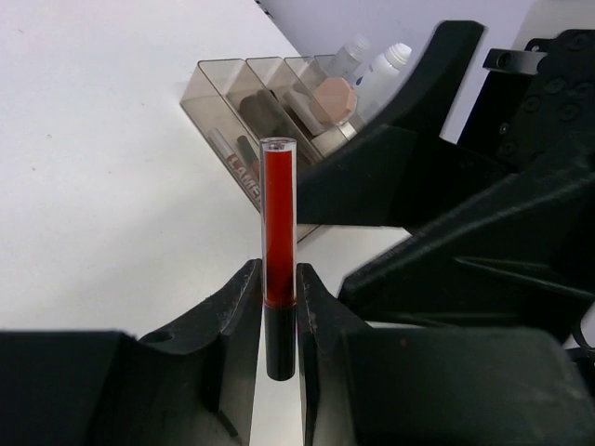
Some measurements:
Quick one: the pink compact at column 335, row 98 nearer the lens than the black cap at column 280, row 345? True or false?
false
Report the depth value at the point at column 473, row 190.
about 159 millimeters
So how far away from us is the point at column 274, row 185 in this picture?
about 121 millimeters
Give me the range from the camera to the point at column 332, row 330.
about 80 millimeters
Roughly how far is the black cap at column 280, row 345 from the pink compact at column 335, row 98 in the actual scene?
about 445 millimeters
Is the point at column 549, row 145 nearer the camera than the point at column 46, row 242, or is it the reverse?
the point at column 549, row 145
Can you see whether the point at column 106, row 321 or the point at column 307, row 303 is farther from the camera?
the point at column 106, row 321
